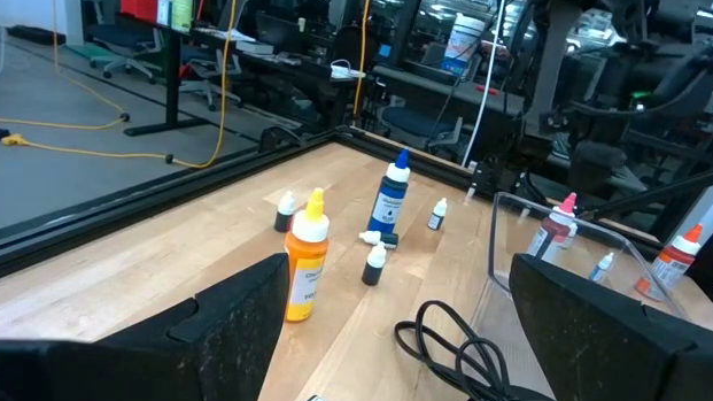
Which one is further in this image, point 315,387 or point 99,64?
point 99,64

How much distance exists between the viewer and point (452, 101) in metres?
1.038

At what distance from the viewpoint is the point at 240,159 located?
564 mm

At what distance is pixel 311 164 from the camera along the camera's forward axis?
26.33 inches

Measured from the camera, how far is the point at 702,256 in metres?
0.656

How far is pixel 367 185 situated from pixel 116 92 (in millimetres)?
3435

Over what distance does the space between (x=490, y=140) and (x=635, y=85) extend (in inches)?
19.93

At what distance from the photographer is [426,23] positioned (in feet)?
4.318

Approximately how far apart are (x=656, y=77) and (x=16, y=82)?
387.4 centimetres

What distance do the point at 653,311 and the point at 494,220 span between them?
50.2cm

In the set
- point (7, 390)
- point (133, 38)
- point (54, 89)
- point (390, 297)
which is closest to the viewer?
point (7, 390)

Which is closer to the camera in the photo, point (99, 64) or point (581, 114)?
point (581, 114)

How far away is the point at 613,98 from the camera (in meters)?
0.527

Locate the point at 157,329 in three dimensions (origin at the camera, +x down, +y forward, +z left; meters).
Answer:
(0.023, 0.064, 0.035)

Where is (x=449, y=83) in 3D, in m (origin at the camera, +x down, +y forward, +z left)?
(-0.351, 1.119, -0.279)

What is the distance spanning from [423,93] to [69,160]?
2.062 metres

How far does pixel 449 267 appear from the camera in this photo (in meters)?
0.482

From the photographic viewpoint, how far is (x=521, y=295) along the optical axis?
0.313ft

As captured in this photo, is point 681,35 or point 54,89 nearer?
point 681,35

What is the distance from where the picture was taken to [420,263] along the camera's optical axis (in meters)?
0.473

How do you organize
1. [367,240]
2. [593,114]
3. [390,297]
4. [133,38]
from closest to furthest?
[390,297] → [367,240] → [593,114] → [133,38]

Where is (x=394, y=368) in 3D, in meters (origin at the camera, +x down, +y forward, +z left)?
(0.140, 0.308, -0.032)

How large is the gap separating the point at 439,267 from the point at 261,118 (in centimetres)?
345.7
